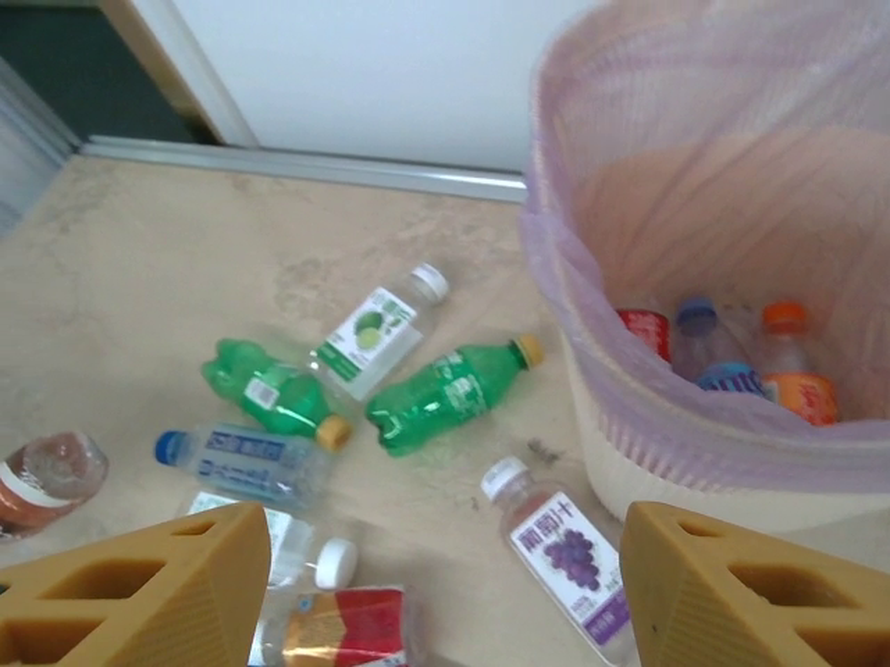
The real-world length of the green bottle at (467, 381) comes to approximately 16 centimetres.
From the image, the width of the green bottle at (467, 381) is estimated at 6 centimetres.
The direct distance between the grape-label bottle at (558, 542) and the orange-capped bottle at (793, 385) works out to 20 centimetres.
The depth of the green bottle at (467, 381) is 45 centimetres.
